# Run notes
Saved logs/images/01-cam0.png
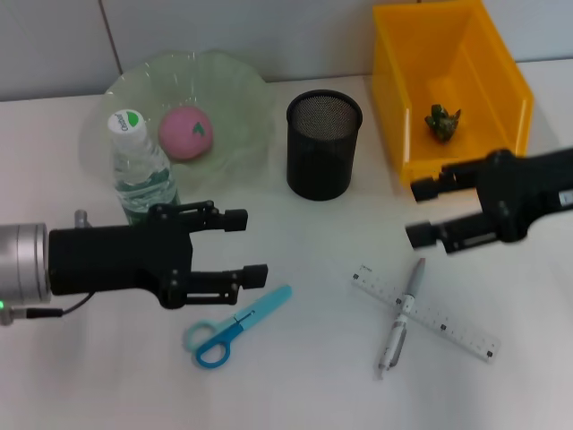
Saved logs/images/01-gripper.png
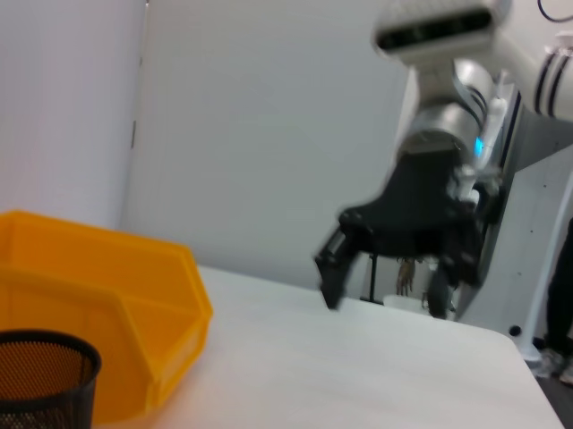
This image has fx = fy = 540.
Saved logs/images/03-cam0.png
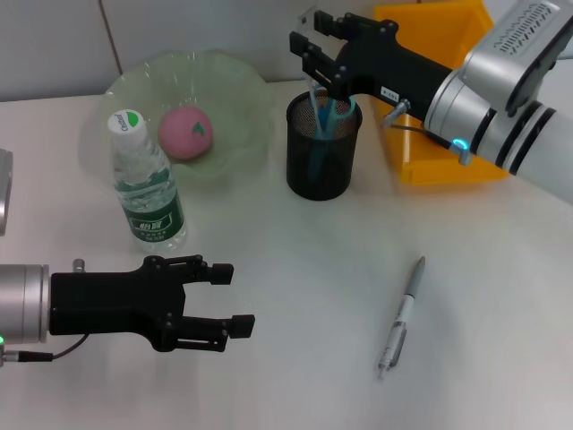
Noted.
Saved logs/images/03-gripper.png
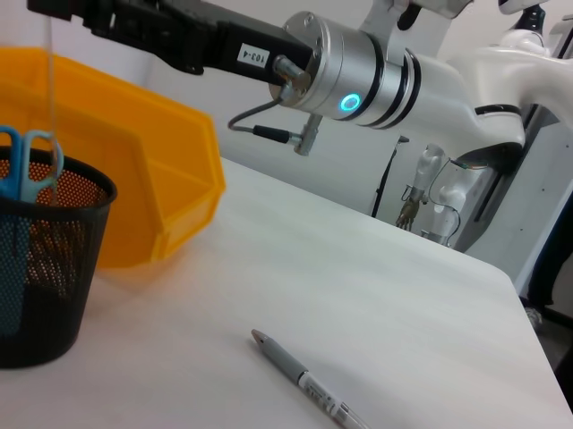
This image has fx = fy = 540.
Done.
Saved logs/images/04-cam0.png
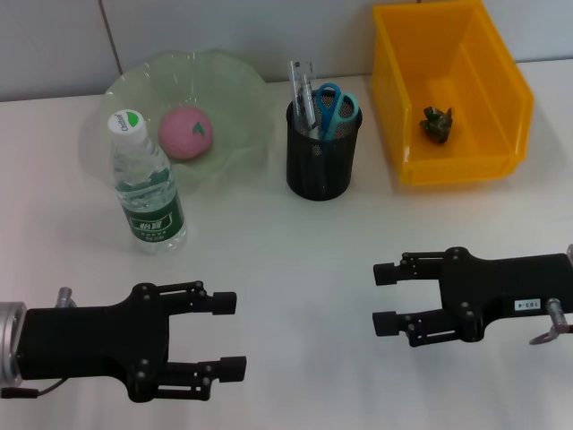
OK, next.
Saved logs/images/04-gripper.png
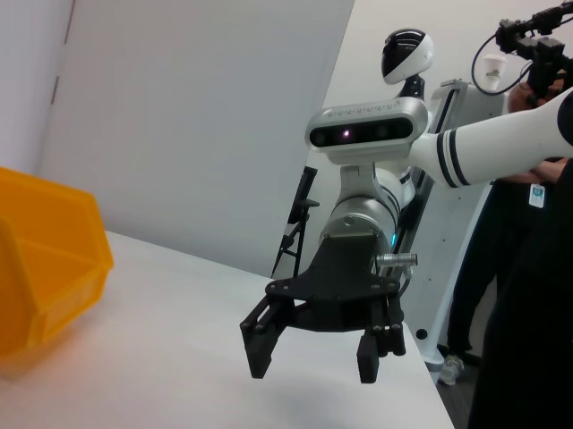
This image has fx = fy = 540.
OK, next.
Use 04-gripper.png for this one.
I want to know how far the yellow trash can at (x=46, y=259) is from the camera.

524 millimeters

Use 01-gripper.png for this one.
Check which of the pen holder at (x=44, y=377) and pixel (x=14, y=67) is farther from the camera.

pixel (x=14, y=67)

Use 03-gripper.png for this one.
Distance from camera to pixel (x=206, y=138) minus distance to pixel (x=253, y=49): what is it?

180 millimeters

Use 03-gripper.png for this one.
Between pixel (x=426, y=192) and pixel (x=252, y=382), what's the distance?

2084 millimeters

